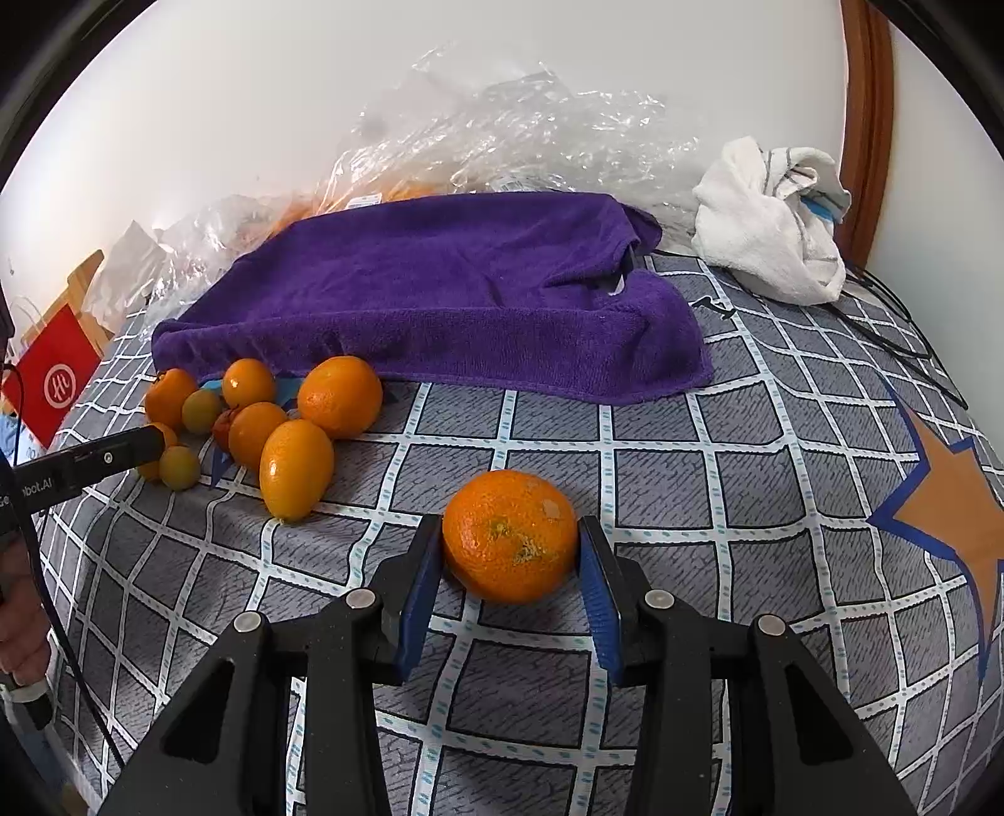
Operator: need width of the orange at (510, 531)
Robot: Around 38 mm
Operator: Looking at this photo, what's the depth of the white cloth at (758, 228)?
Robot: Around 197 mm
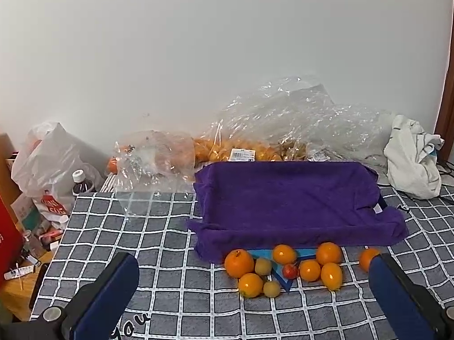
Operator: need width of the bigger mandarin at (237, 262)
Robot: Around 41 mm
Operator: Looking at this photo, what's the depth of the purple towel at (299, 204)?
Robot: Around 519 mm
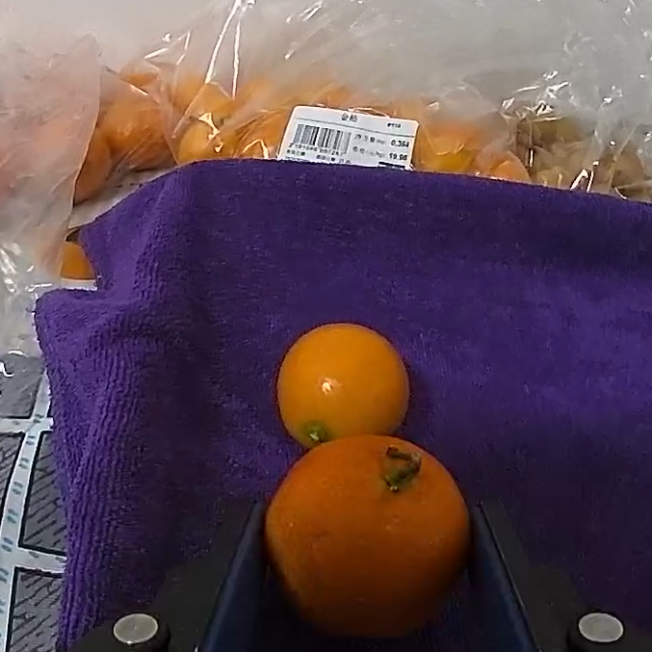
Operator: need width of the large orange at (367, 533)
Robot: Around 38 mm
Operator: Looking at this photo, what's the depth of the large orange at (367, 533)?
Robot: Around 101 mm
